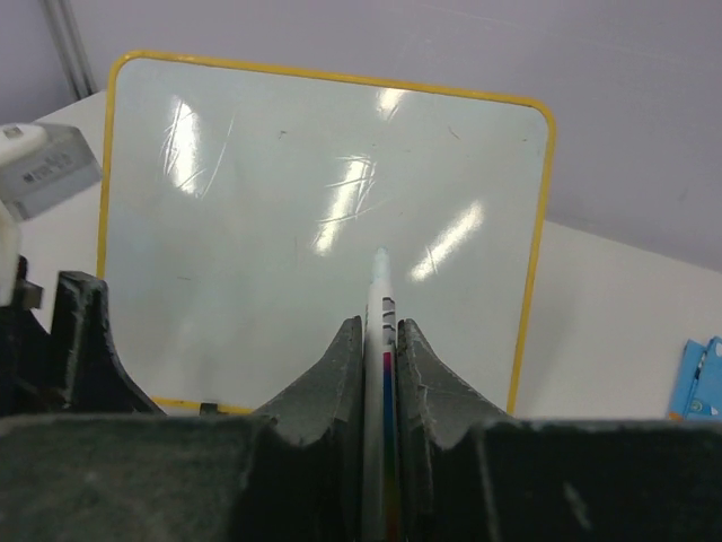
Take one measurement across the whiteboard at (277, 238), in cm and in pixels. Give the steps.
Physical span: about 34.3 cm
Opposite edges: (102, 218), (534, 268)
Apparent span = sqrt((534 - 102)^2 + (268 - 218)^2) = 435 px
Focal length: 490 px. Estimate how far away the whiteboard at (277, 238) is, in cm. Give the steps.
Distance from the camera = focal length * physical span / apparent span = 490 * 34.3 / 435 = 38.6 cm
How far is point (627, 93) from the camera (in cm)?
57.9
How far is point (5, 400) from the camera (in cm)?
18.2
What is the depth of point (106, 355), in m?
0.210
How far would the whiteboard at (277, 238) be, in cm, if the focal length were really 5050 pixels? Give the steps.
Distance from the camera = focal length * physical span / apparent span = 5050 * 34.3 / 435 = 398.2 cm
